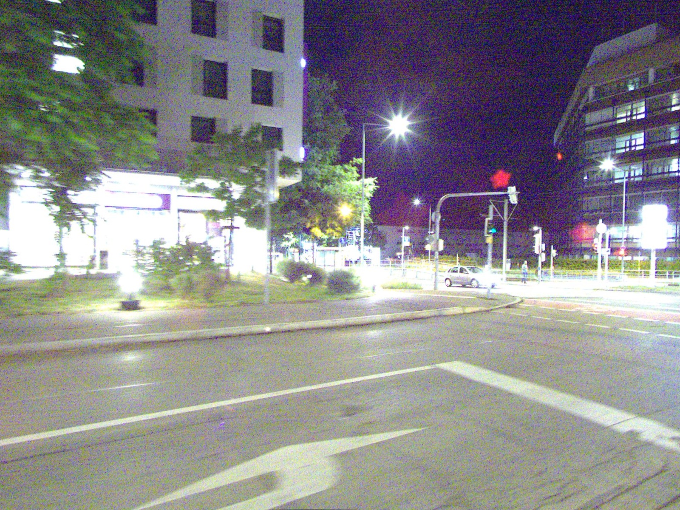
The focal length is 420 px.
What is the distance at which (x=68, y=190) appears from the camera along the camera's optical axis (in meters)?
11.0

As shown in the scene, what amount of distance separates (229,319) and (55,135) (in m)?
4.33

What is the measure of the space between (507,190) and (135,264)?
73.7ft

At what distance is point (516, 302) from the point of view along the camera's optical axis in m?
14.5

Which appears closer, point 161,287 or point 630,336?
point 630,336

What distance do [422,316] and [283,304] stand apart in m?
3.46

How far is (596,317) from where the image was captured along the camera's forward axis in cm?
1101

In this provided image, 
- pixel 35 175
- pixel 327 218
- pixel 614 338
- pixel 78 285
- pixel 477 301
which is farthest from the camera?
pixel 327 218

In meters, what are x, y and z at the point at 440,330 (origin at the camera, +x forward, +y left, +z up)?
(8.43, -1.99, -1.45)

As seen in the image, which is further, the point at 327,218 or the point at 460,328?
the point at 327,218

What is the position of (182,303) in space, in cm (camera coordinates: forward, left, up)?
(961, 369, -110)

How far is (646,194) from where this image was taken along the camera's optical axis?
55.4 meters

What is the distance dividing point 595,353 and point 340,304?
18.7 feet

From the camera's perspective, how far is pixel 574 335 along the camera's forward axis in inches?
330

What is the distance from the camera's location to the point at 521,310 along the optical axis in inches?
482

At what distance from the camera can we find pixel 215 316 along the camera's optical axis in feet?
27.0

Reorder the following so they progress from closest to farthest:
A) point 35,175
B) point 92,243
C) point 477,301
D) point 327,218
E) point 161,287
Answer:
point 35,175 < point 161,287 < point 477,301 < point 92,243 < point 327,218

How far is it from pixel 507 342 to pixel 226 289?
8.59m

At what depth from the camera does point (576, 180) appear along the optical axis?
2432 inches

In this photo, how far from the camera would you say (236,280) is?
15405 millimetres

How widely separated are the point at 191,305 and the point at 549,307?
415 inches

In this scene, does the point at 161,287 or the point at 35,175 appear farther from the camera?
the point at 161,287

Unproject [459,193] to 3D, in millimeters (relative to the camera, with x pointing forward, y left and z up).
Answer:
(24345, -6786, 3360)
